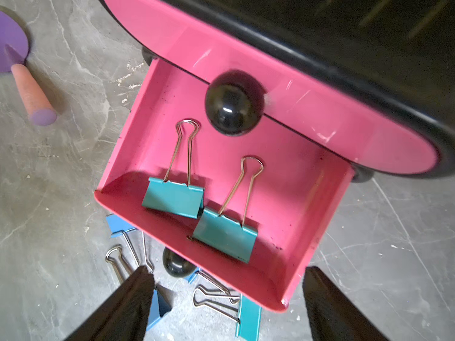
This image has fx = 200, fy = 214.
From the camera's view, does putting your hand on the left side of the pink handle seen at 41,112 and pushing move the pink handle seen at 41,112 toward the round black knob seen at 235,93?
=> yes
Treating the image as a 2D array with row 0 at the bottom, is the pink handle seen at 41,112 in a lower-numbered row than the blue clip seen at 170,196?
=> no
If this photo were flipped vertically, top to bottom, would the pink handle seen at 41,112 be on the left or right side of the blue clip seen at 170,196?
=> left
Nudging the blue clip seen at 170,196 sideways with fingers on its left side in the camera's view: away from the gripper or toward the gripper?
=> toward the gripper
